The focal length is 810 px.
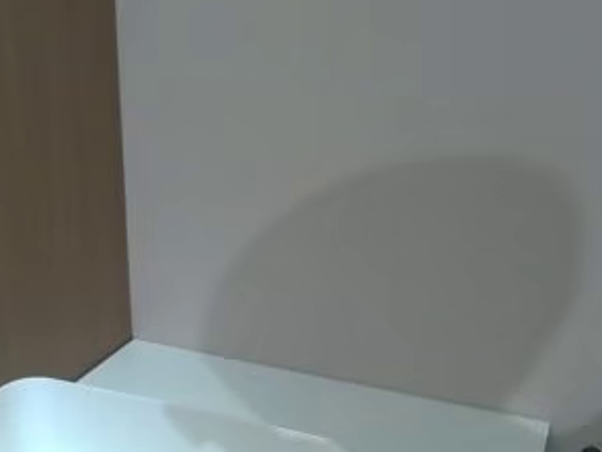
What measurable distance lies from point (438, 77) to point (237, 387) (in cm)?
37.1

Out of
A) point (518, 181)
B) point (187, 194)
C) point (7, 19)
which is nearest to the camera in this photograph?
point (7, 19)

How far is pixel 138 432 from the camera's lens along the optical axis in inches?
25.26

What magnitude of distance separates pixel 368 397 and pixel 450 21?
37.4 cm

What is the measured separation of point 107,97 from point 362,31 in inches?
11.09

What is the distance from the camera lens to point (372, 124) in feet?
2.617

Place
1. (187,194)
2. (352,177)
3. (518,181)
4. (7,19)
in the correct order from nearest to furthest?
(7,19) → (518,181) → (352,177) → (187,194)

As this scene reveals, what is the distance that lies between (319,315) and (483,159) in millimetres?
230

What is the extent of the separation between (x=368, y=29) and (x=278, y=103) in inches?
4.38

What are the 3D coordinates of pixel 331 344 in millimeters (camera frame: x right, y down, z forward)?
(32, 127, 876)

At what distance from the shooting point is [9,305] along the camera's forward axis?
0.763 meters

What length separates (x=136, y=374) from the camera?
0.890 m

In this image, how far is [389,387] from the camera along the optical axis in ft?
2.845

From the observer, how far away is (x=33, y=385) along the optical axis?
0.655 metres

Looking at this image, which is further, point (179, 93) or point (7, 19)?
point (179, 93)

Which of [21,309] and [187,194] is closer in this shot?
[21,309]

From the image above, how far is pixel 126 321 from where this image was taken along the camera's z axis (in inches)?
37.97

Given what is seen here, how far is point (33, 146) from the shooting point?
771 millimetres

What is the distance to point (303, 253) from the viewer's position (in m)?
0.859

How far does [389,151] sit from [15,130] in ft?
1.158

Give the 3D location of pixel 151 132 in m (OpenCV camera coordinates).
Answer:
(-0.165, -0.102, 0.887)

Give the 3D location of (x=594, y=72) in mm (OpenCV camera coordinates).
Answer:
(234, -122, 724)
